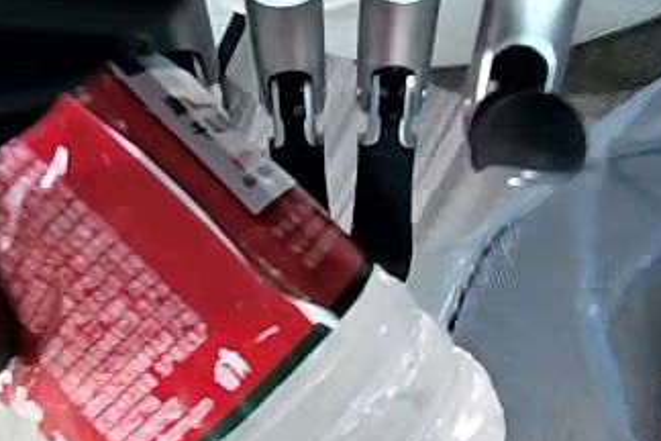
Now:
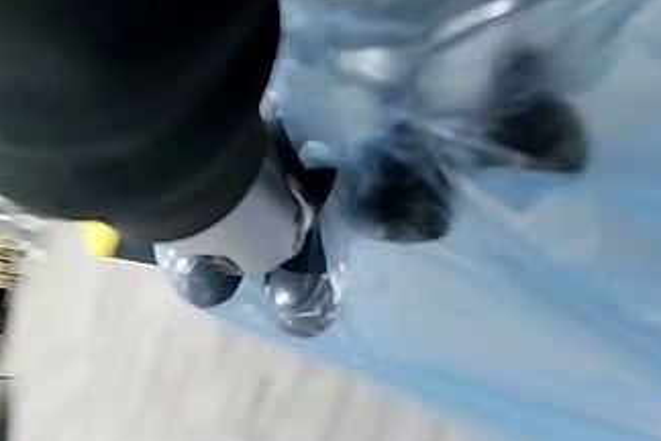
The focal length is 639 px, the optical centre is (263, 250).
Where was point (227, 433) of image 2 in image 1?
hidden
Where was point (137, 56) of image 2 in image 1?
on the gripper
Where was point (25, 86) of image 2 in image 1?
on the gripper
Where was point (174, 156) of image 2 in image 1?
on the gripper
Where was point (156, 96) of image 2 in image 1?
on the gripper
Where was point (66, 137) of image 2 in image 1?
on the gripper
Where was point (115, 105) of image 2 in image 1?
on the gripper
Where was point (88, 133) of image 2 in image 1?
on the gripper
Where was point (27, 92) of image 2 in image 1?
on the gripper
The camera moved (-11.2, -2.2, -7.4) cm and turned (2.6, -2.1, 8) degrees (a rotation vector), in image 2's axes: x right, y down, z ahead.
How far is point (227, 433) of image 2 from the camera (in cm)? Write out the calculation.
In image 1: hidden, so can't triangulate
Estimated depth ≈ 135.6 cm
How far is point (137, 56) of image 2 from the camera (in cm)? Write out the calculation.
In image 1: it moves with the camera, so can't triangulate
Estimated depth ≈ 7.5 cm
